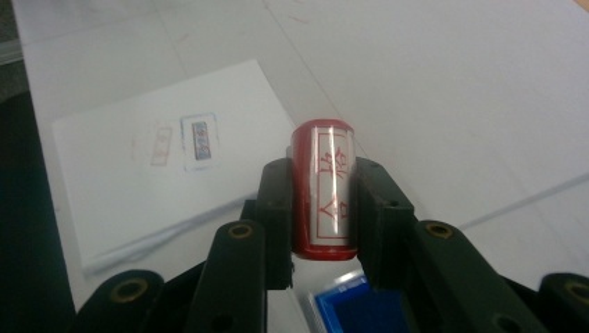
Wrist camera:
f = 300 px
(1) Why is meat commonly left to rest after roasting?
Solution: Resting allows the juices to redistribute, so that the meat remains moist when it is carved.
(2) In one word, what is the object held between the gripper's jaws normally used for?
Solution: Stamping
(3) how far away is the red cylindrical stamp @ (322, 186) from the paper @ (149, 178)
Tell me briefly.
Solution: 14.0 cm
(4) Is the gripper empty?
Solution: No, the gripper is holding an object.
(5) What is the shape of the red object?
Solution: A short cylinder
